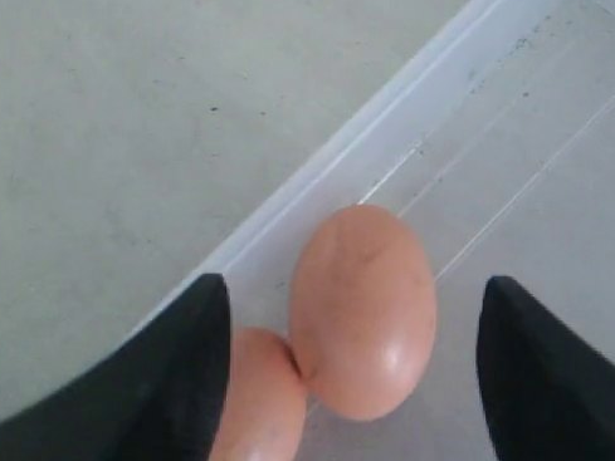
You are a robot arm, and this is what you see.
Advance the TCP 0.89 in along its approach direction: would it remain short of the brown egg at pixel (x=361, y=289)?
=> yes
